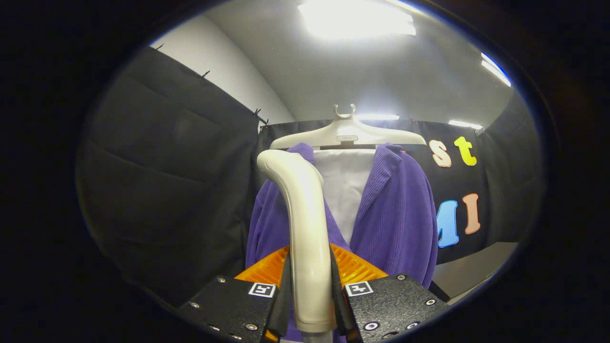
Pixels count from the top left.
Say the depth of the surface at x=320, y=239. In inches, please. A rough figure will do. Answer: 4
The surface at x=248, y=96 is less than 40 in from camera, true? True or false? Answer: false
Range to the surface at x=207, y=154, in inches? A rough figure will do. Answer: 26
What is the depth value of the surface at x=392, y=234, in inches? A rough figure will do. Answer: 8
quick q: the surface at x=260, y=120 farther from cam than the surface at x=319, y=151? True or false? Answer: true
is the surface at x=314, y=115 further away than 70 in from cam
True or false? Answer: true
